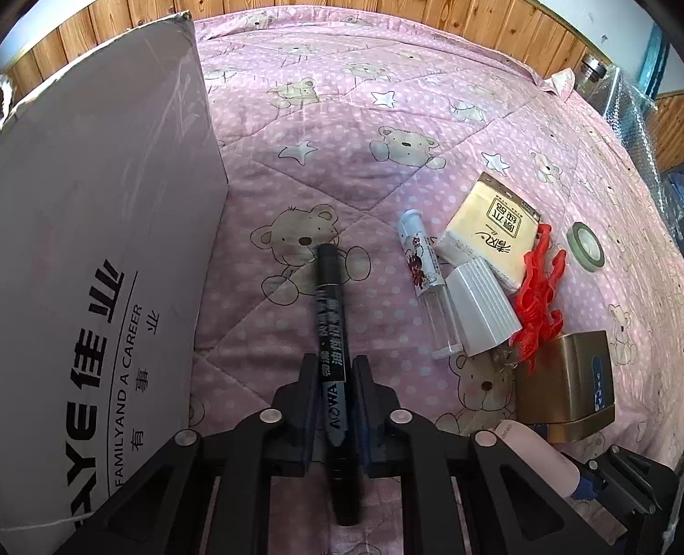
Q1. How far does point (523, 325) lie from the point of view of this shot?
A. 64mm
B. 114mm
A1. B

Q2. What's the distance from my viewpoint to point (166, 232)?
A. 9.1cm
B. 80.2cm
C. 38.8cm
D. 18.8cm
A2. A

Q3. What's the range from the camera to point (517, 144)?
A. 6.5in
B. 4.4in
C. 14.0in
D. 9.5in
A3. D

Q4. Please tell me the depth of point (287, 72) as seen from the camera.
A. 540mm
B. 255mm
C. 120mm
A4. B

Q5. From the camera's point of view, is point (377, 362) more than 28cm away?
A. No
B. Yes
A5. A

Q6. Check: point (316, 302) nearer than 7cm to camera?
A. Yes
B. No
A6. B

